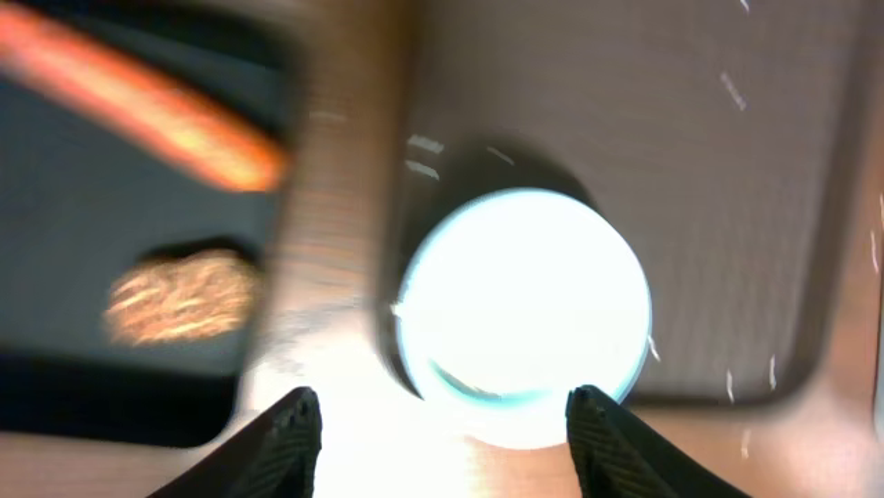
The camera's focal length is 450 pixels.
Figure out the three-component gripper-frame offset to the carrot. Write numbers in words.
one hundred sixty-four millimetres left, then sixty-one millimetres up, then one hundred thirty-three millimetres forward
